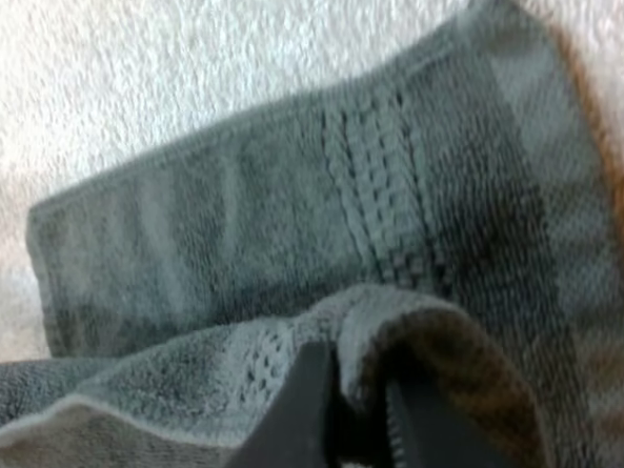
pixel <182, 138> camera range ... 0.305 m
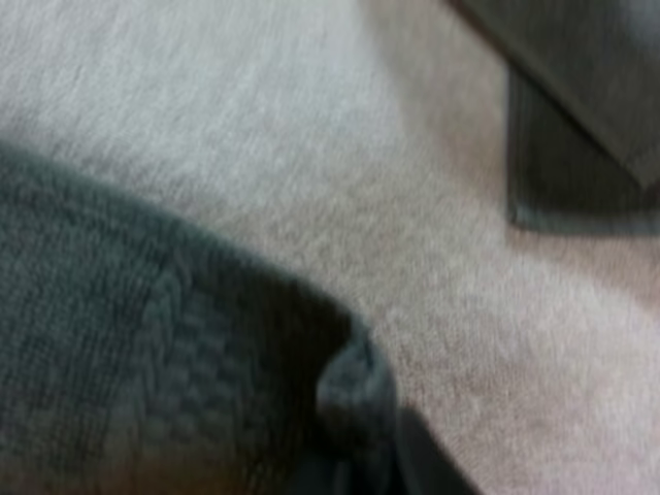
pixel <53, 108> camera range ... 0.289 m
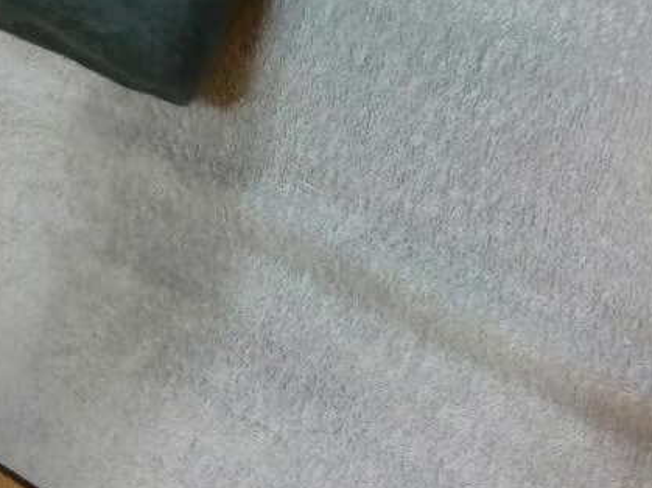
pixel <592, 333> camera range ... 0.361 m
